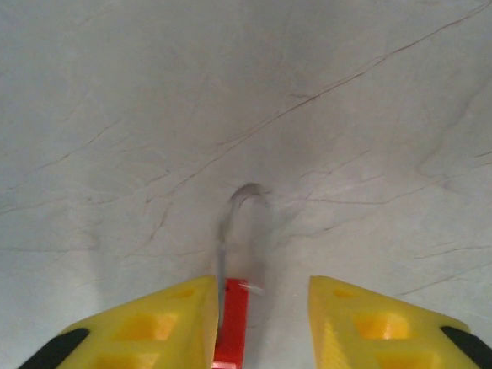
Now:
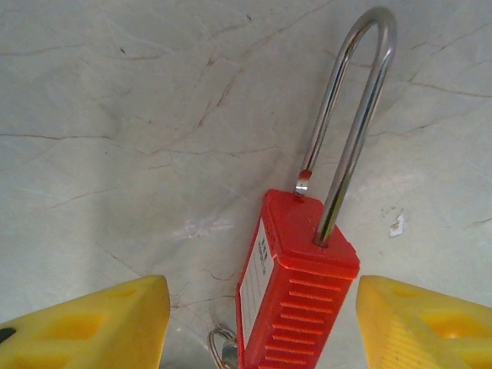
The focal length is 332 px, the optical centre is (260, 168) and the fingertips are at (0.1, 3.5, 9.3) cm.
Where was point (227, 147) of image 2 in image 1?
[174, 250]
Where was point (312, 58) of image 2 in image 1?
[221, 190]
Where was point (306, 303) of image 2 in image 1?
out of view
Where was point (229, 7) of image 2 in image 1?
[152, 165]
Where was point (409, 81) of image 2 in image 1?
[305, 198]
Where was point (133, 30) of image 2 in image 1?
[92, 186]
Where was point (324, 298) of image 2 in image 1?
out of view
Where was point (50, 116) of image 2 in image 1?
[57, 239]
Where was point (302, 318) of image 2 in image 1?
out of view
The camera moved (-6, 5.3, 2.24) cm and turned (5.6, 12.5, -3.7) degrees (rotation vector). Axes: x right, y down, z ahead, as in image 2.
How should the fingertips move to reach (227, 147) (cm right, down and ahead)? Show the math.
In image 1: (174, 250)
Lens distortion: small
With the camera's turn undone = (174, 250) rotated by (-5.6, -12.5, 3.7) degrees = (79, 286)
Parallax in x = 79 − 227 = -148 px
Pixels from centre = 79 − 260 = -181 px
Depth = (focal length × move right − pixels from centre × move ahead) ÷ parallax = (332 × (-6) − (-181) × 2.24) ÷ (-148) = (-1992 − (-405.44)) ÷ (-148) = -1586.56 ÷ (-148) = 10.7 cm
Right of the camera = (x − centre x) × depth ÷ focal length = (227 − 260) × 10.7 ÷ 332 = -1.1 cm
Down from the camera = (y − centre y) × depth ÷ focal length = (147 − 168) × 10.7 ÷ 332 = -0.7 cm
Offset = (right, down, depth) − fingertips = (-1.1, -0.7, 10.7) − (0.1, 3.5, 9.3) = (-1.2, -4.2, 1.4) cm
If I closed now, would that point be between the fingertips? no
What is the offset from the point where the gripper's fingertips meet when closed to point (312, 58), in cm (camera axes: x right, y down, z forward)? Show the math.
In image 1: (221, 190)
Lens distortion: small
With the camera's turn undone = (221, 190) rotated by (-5.6, -12.5, 3.7) degrees = (141, 220)
Parallax in x = 141 − 312 = -171 px
Pixels from centre = 141 − 260 = -119 px
Depth = (focal length × move right − pixels from centre × move ahead) ÷ parallax = (332 × (-6) − (-119) × 2.24) ÷ (-171) = (-1992 − (-266.56)) ÷ (-171) = -1725.44 ÷ (-171) = 10.1 cm
Right of the camera = (x − centre x) × depth ÷ focal length = (312 − 260) × 10.1 ÷ 332 = 1.6 cm
Down from the camera = (y − centre y) × depth ÷ focal length = (58 − 168) × 10.1 ÷ 332 = -3.3 cm
Offset = (right, down, depth) − fingertips = (1.6, -3.3, 10.1) − (0.1, 3.5, 9.3) = (1.5, -6.8, 0.8) cm
If I closed now, would that point be between the fingertips? no
